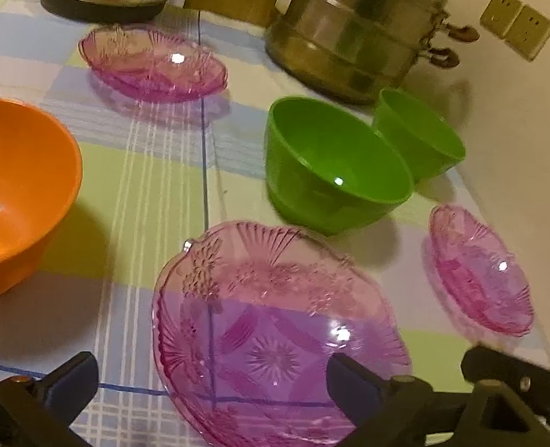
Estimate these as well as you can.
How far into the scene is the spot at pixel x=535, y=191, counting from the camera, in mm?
about 521 millimetres
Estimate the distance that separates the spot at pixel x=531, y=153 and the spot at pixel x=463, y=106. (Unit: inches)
about 7.6 inches
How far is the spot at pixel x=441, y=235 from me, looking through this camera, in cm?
about 45.5 centimetres
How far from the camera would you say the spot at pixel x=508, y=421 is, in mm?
about 76 millimetres
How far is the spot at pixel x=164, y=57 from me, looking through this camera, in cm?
about 47.1 centimetres
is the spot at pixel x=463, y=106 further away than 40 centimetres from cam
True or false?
true
